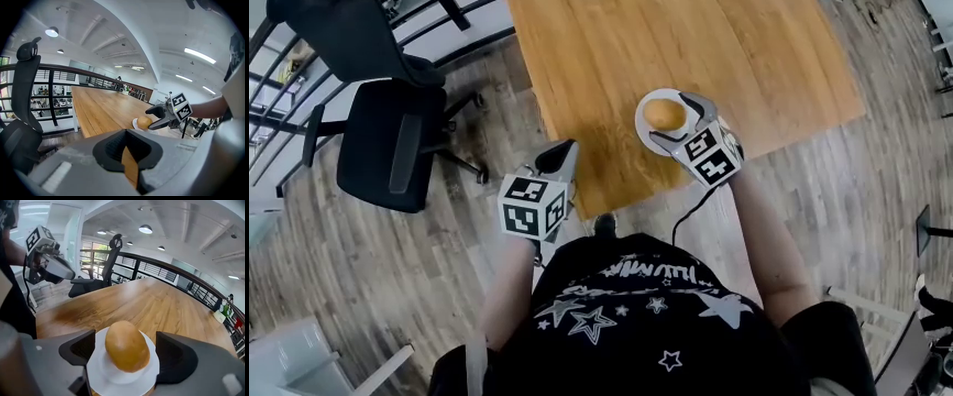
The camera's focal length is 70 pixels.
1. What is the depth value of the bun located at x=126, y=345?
8.1 centimeters
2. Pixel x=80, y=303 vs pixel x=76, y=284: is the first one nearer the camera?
yes
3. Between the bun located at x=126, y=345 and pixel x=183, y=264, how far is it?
732.8 centimeters
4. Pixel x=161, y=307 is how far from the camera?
29.1 centimeters
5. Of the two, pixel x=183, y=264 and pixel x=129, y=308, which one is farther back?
pixel x=183, y=264
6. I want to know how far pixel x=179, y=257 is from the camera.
403.5 centimeters
